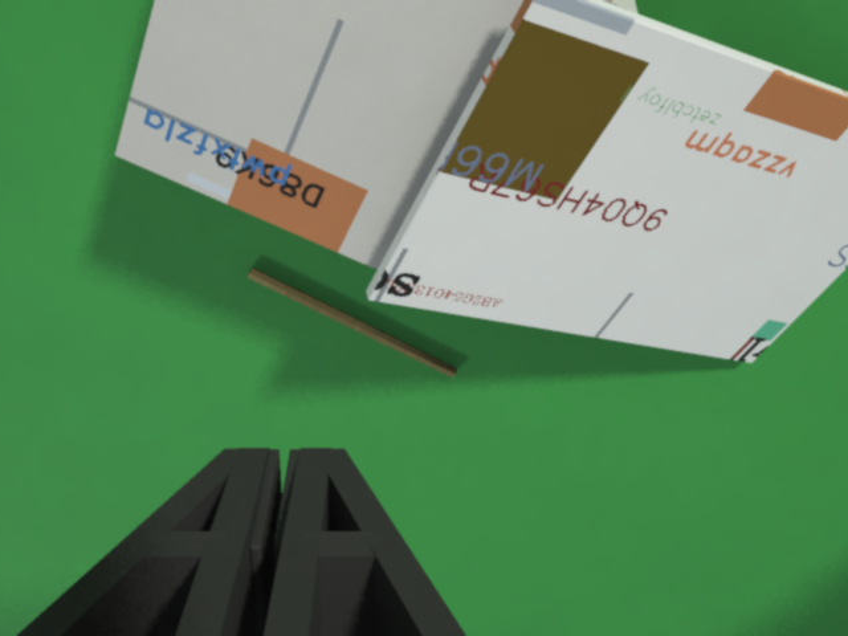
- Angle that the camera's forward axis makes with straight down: 39 deg
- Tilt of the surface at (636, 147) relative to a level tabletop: 21 deg
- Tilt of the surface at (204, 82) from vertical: 90 deg
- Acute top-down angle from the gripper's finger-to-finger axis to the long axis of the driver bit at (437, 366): 27 deg
